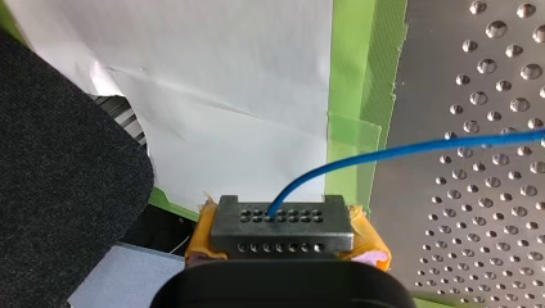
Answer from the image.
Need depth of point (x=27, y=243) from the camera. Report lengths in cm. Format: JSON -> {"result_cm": 39.5}
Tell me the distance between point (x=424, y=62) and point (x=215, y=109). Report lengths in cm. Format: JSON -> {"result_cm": 19.3}
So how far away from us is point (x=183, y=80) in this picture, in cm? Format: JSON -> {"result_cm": 35.6}
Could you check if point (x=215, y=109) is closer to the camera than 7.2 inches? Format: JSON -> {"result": false}
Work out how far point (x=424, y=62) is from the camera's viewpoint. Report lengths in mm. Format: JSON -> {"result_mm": 218}
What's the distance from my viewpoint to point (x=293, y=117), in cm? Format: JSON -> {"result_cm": 30.0}
